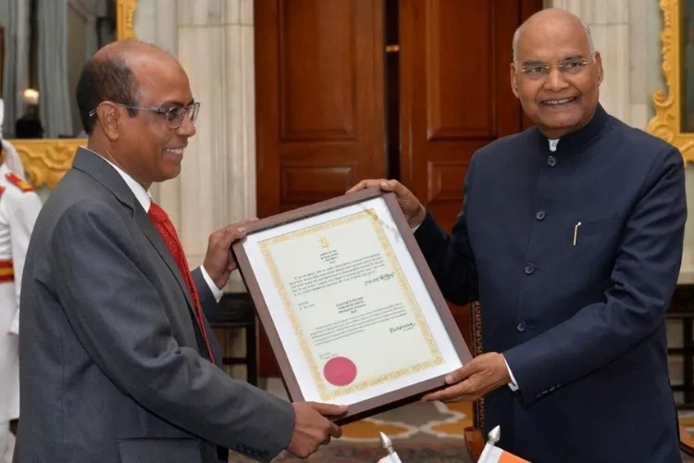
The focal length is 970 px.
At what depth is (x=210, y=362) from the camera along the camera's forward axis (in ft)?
6.68

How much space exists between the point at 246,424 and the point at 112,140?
65 centimetres

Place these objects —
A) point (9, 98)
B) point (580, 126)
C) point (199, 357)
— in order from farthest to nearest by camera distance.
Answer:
point (9, 98) → point (580, 126) → point (199, 357)

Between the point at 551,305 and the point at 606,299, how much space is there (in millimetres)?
123

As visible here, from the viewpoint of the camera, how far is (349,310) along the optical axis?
231 centimetres

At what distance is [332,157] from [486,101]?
42.0 inches

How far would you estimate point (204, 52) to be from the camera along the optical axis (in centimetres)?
565

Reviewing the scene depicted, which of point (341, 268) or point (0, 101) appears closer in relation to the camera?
point (341, 268)

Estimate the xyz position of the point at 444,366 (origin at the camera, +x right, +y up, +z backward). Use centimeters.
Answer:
(23, -31, -226)

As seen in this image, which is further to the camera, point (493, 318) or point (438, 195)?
point (438, 195)

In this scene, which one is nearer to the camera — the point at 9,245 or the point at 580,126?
the point at 580,126

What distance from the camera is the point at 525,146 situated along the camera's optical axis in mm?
2461

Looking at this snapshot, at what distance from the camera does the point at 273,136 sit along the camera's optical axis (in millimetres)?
6367

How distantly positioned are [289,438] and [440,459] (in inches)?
113

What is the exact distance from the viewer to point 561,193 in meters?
2.29

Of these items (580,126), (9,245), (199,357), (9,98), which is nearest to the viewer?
(199,357)

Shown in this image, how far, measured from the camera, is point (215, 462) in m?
2.10

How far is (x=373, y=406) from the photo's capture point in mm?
2211

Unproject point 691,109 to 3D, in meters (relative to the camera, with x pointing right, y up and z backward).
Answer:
(2.02, 0.71, -5.68)

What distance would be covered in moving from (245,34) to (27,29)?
126cm

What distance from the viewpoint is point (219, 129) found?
5660 mm

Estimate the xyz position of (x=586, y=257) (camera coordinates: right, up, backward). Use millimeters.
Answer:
(540, -60, -2191)

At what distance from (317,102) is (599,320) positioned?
4381 mm
